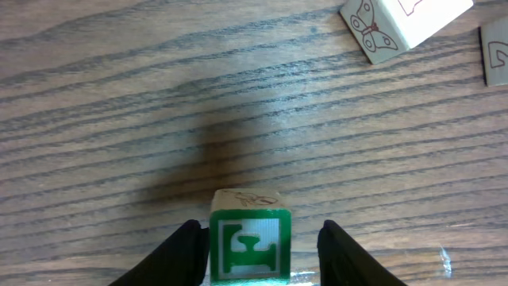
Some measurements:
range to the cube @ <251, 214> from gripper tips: 16 millimetres
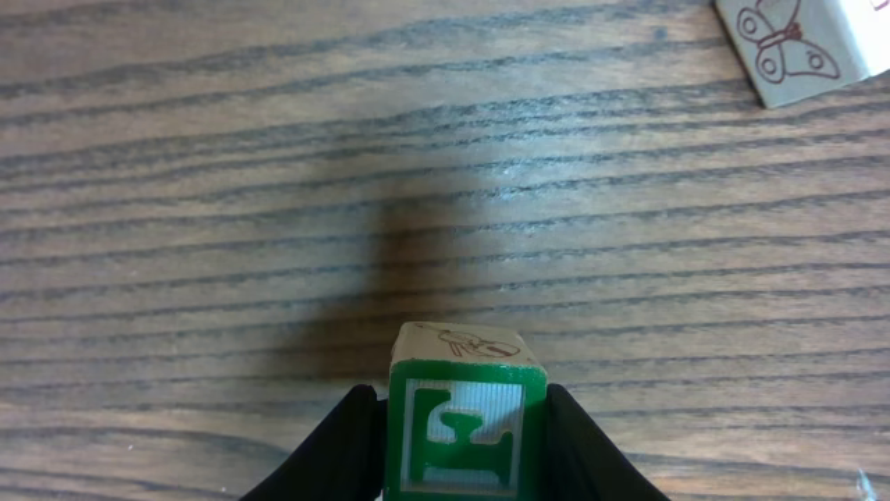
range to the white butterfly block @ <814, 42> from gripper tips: 108 millimetres
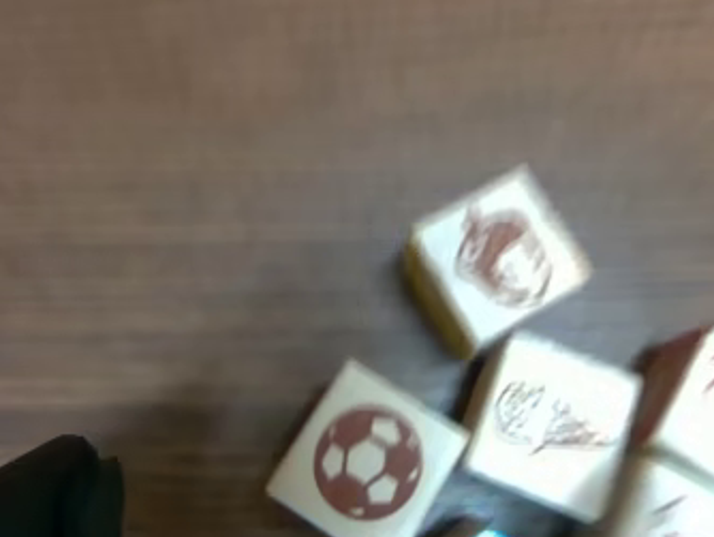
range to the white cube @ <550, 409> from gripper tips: 55 millimetres
